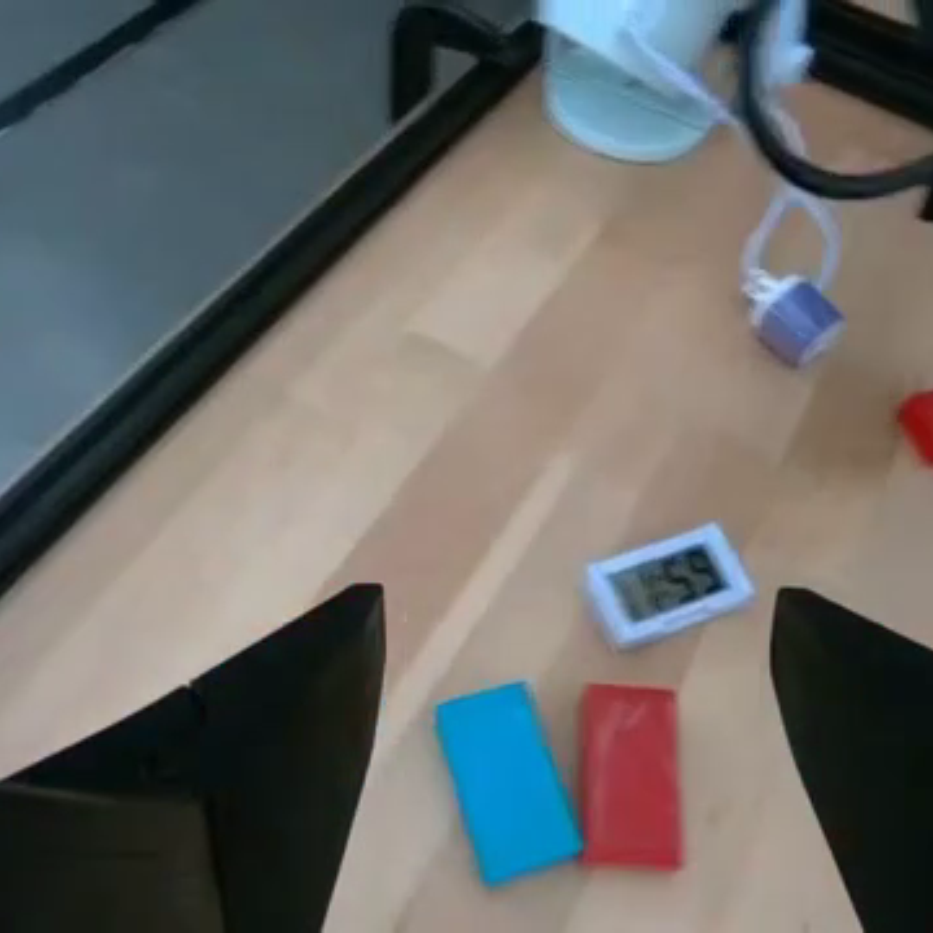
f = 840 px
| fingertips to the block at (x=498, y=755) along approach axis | 14.9 cm |
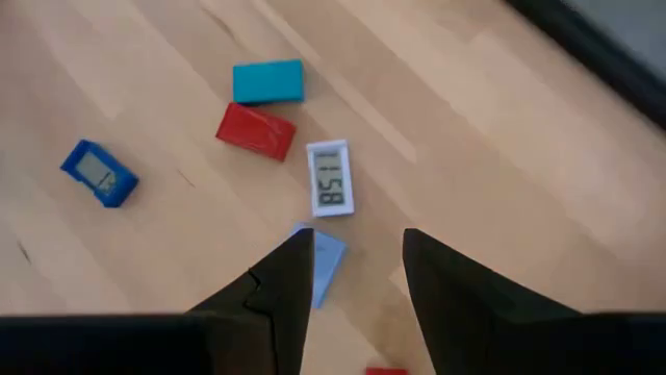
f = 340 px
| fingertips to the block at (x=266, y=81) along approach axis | 21.4 cm |
